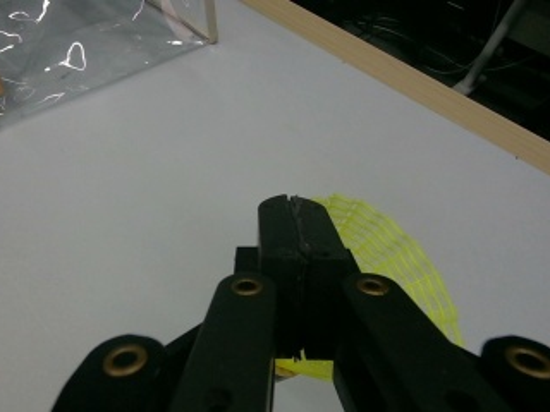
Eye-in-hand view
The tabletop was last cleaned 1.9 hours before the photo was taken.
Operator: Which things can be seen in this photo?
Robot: The photo shows a black gripper, a yellow mesh object, a pale tabletop with a wooden edge, a clear plastic item and some cables.
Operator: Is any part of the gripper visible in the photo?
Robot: Yes, it is.
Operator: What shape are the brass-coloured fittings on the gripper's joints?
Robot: Round, like rings
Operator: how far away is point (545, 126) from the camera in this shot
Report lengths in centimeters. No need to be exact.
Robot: 89 cm.
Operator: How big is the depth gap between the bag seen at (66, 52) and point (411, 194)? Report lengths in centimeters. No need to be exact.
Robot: 5 cm.
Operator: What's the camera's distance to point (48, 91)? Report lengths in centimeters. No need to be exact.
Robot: 32 cm.
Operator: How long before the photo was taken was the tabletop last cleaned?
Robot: The tabletop was last cleaned 1.9 hours before the photo was taken.
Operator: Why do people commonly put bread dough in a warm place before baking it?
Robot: Warmth helps the yeast work so that the dough rises.
